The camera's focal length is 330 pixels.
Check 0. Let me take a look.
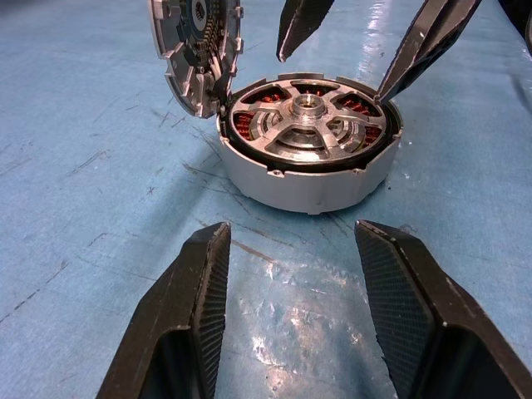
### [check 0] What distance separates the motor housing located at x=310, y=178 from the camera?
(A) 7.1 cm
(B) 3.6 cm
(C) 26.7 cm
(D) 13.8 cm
D

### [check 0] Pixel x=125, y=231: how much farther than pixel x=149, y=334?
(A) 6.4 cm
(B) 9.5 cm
B

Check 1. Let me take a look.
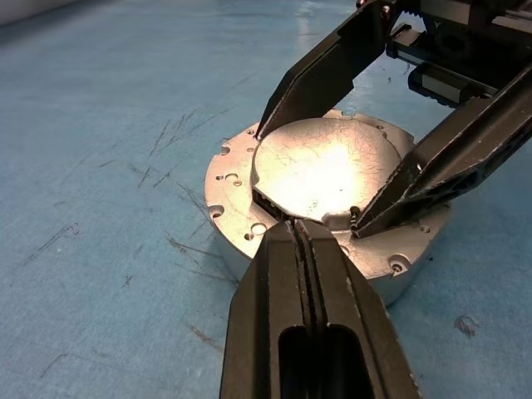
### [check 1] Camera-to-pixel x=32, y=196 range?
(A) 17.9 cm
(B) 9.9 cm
A

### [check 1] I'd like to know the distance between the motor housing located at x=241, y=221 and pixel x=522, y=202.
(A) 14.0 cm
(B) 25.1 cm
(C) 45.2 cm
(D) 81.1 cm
A

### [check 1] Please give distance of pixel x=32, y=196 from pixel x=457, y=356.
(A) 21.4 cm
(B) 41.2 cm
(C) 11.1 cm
A

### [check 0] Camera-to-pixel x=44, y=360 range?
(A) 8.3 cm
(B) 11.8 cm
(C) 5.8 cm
B

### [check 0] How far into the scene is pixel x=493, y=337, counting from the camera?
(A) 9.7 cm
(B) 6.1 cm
B

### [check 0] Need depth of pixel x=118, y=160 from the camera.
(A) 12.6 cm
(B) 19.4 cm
B

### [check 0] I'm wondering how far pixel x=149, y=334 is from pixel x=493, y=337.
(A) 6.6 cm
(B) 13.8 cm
A

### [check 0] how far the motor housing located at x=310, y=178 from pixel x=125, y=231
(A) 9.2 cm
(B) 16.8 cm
A

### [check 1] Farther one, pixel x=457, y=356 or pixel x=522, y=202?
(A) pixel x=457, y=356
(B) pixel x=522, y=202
B

